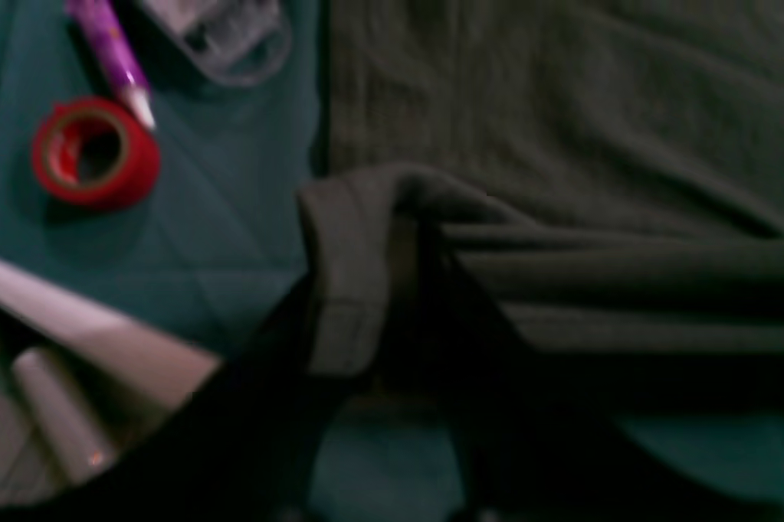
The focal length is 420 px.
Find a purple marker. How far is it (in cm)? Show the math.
Pixel: (113, 58)
Endpoints: (100, 70), (133, 51)
Size in pixels = √((133 - 100)² + (70 - 51)²) = 38 px
Real size ≈ 1.7 cm
Distance from the camera = focal length × real size / size in pixels = 420 × 1.7 / 38 = 18.8 cm
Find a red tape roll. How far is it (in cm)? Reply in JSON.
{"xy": [94, 152], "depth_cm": 19.4}
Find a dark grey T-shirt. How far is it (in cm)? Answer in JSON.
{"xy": [588, 152], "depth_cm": 18.9}
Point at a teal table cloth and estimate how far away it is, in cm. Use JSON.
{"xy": [234, 230], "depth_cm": 18.7}
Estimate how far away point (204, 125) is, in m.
0.196
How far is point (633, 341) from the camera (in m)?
0.158
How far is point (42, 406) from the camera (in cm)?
16.2
